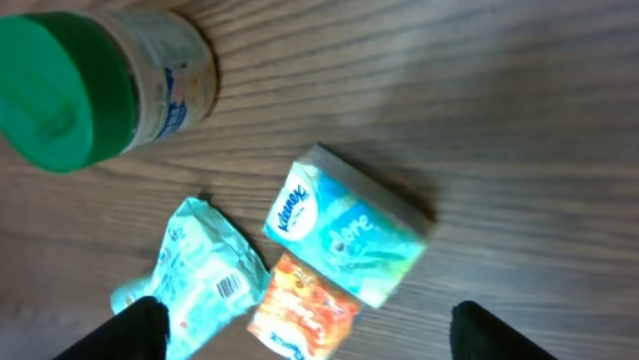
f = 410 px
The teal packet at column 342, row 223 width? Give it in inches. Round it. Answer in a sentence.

Side to side, the width of the teal packet at column 342, row 223 is about 3 inches.

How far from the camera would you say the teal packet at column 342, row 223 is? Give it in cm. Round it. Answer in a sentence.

The teal packet at column 342, row 223 has a depth from the camera of 19 centimeters.

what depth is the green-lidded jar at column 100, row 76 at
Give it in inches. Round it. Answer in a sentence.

Seen from the camera, the green-lidded jar at column 100, row 76 lies at a depth of 6 inches.

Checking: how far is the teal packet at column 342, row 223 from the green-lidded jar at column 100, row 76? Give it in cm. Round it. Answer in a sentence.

The green-lidded jar at column 100, row 76 lies at a distance from the teal packet at column 342, row 223 of about 12 centimeters.

